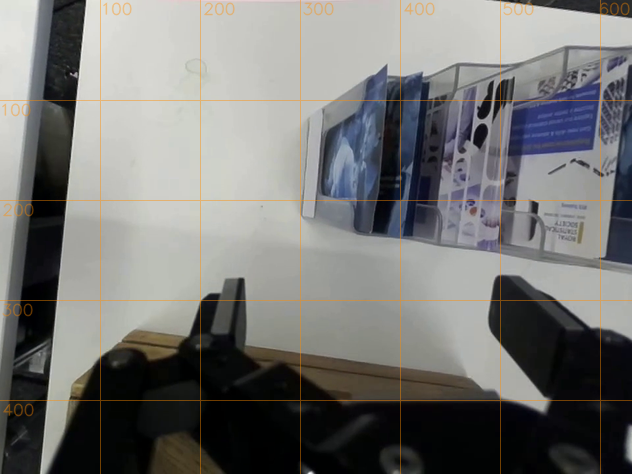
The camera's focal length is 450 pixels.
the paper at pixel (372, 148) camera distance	30.0 cm
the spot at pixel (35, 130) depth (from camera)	43.5 cm
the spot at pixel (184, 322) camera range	46.1 cm
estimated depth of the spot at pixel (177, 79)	44.0 cm
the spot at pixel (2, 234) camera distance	42.8 cm
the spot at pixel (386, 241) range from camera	46.9 cm
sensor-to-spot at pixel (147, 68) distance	43.8 cm
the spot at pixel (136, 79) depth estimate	43.8 cm
